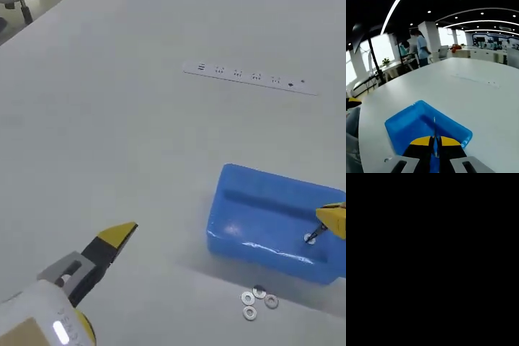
Measured from the camera, the closer of the spot at (x=467, y=43) and the spot at (x=455, y=120) is the spot at (x=455, y=120).
The camera sees the spot at (x=401, y=45) at a depth of 1.61 m.
The spot at (x=385, y=55) appears at a camera distance of 3.30 m.
The straight-line distance between the spot at (x=375, y=37) and the spot at (x=455, y=120) is 4.43 m.
Looking through the camera, the spot at (x=477, y=41) is about 3.97 m away.
The distance from the camera to the spot at (x=375, y=37) is 2.72 m.
The z-distance from the camera to the spot at (x=431, y=88) is 0.40 m.
